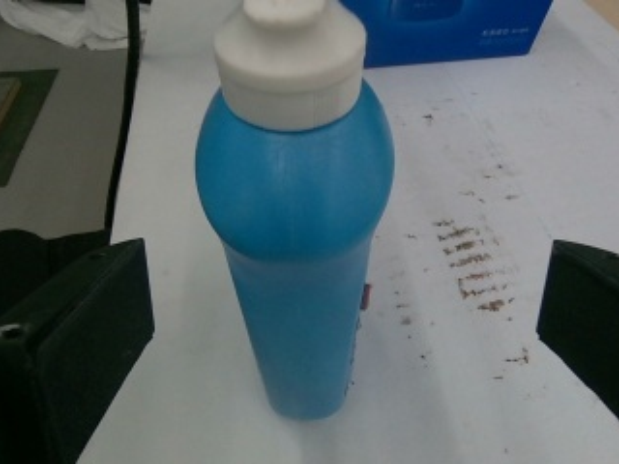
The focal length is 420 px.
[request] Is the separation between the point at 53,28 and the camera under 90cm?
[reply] nope
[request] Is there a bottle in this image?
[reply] yep
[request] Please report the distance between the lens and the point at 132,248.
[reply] 8.6cm
